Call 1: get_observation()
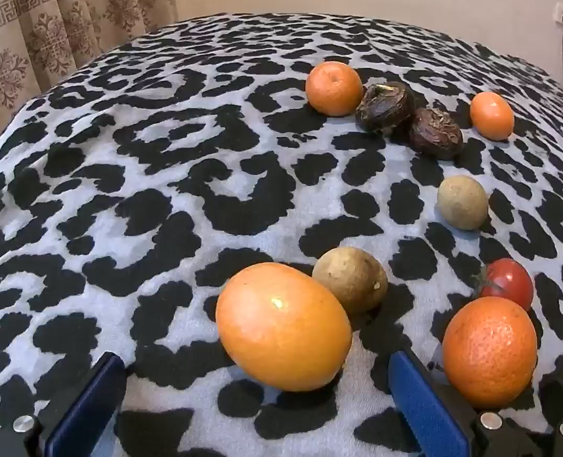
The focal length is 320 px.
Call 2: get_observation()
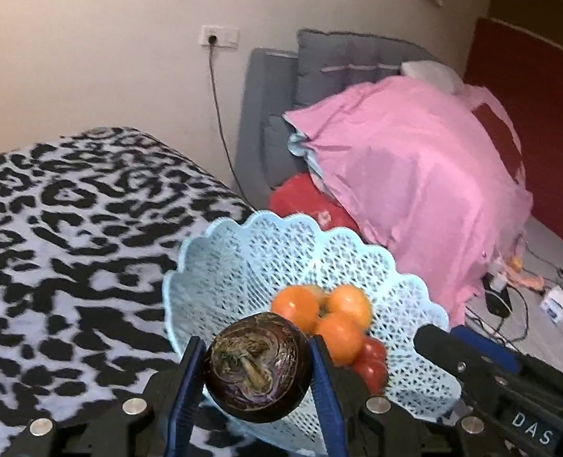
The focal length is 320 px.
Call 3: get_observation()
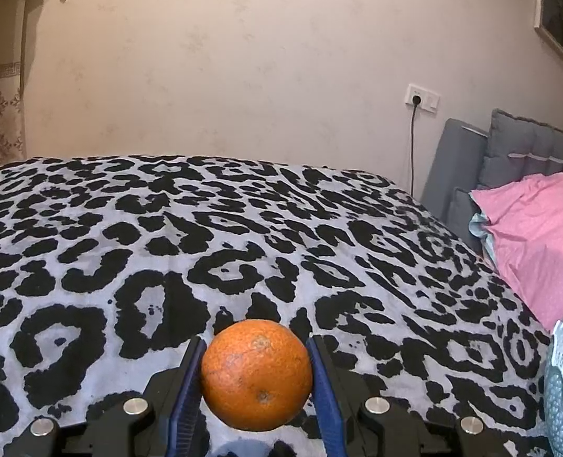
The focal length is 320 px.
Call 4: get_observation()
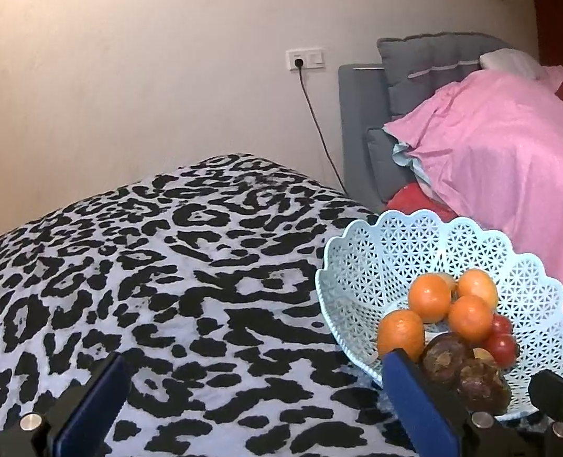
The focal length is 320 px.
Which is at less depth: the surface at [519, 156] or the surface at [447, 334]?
The surface at [447, 334]

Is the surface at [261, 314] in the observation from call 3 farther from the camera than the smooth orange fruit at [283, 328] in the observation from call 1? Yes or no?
Yes

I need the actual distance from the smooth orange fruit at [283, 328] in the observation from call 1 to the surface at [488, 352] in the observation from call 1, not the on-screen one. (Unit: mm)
64 mm

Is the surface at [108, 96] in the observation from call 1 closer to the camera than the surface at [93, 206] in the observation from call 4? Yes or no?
Yes

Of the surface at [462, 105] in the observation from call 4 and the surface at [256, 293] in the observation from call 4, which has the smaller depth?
The surface at [256, 293] in the observation from call 4

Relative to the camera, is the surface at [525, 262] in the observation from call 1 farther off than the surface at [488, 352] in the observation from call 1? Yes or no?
Yes

